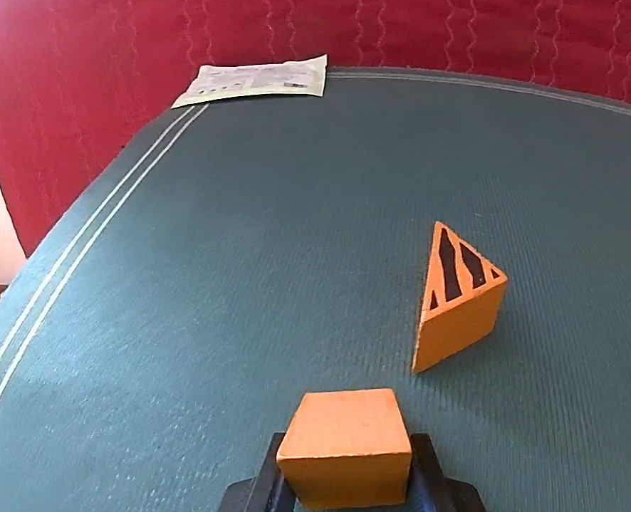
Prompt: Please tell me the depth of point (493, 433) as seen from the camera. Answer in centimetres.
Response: 13 centimetres.

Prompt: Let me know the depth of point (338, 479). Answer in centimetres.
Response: Point (338, 479) sits about 10 centimetres away.

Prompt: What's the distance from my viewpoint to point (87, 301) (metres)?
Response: Estimated at 0.20 metres.

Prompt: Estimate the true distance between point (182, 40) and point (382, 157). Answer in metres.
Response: ~0.34 metres

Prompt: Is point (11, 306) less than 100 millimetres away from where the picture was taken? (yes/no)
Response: no

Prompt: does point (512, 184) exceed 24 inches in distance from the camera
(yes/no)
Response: no

